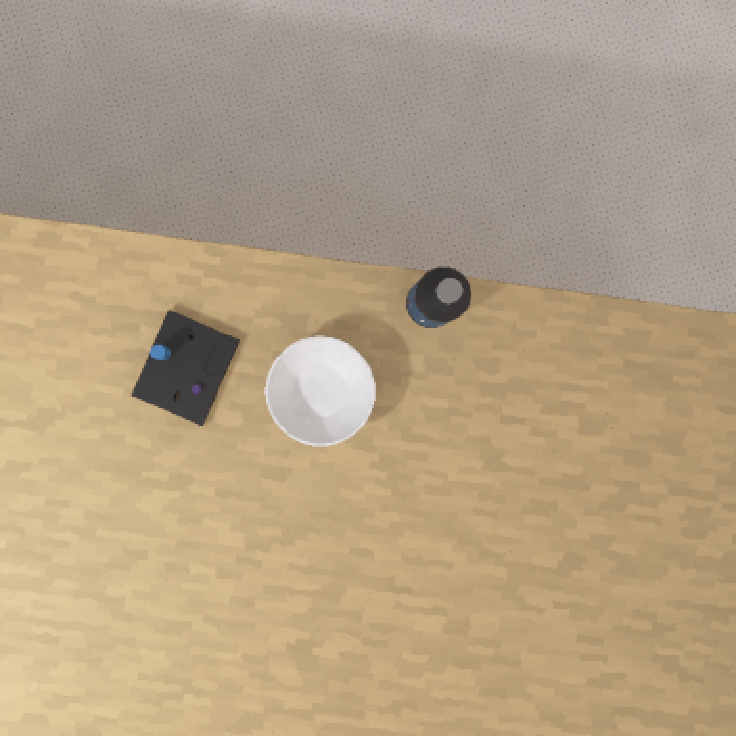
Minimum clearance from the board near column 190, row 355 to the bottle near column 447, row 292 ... 9 in
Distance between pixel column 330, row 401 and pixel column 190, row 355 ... 8 in
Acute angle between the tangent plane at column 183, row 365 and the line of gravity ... 90 deg
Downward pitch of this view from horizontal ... 86 deg
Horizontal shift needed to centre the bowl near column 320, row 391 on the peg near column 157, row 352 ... 9 in
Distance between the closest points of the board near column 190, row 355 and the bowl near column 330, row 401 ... 3 in
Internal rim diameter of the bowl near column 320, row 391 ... 6 in
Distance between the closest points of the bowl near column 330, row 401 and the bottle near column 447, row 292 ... 4 in
